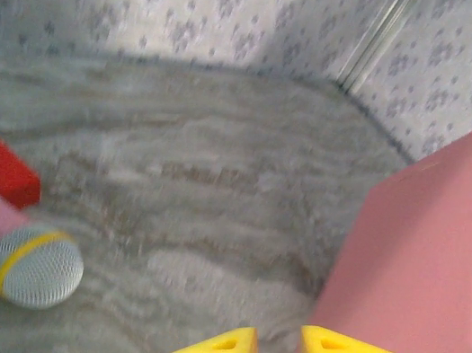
Is the Euclidean distance from the gripper fingertips to the red block at pixel x=7, y=169 greater than 100 mm? Reply YES or NO.
YES.
Say right or left: which way should the microphone move to be centred horizontally in this photo?
right
Would a 74 mm forward shift leave the gripper's fingertips short of the microphone? Reply YES or NO.
YES.
Is the red block at pixel x=7, y=169 down or up from the microphone as it appears in the image?
up
